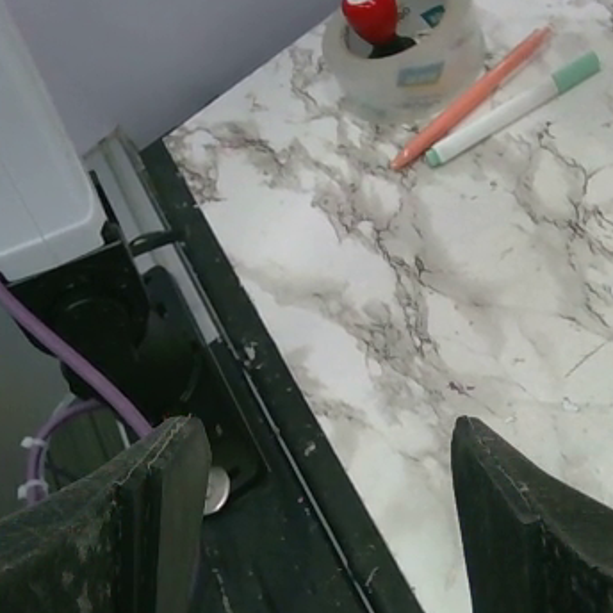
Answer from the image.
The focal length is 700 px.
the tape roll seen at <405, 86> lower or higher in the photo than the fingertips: higher
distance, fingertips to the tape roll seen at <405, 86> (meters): 0.376
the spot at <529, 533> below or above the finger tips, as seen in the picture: below
